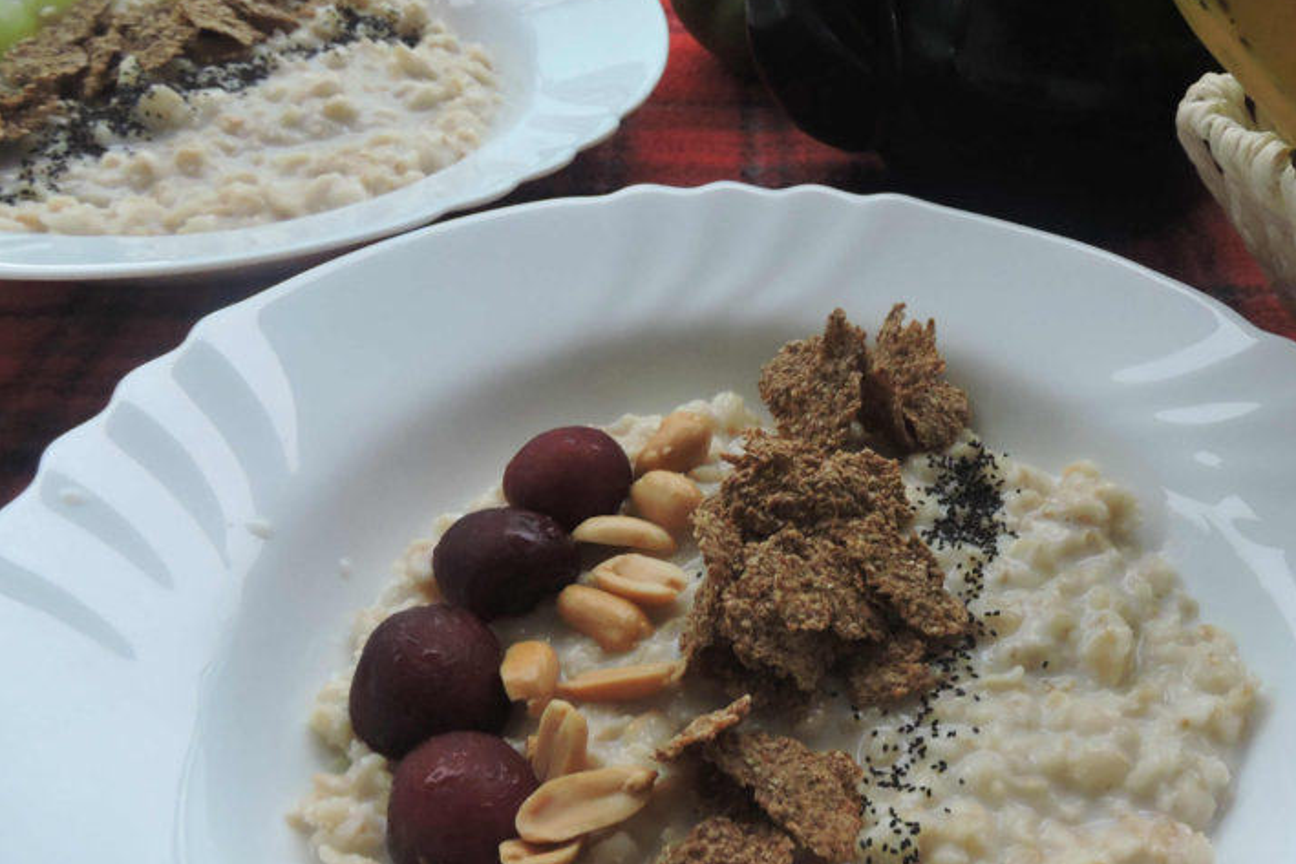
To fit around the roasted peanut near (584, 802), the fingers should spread 0.8 cm.
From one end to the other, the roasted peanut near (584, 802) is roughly 2.0 cm.
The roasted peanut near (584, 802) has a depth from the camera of 24.9 cm.
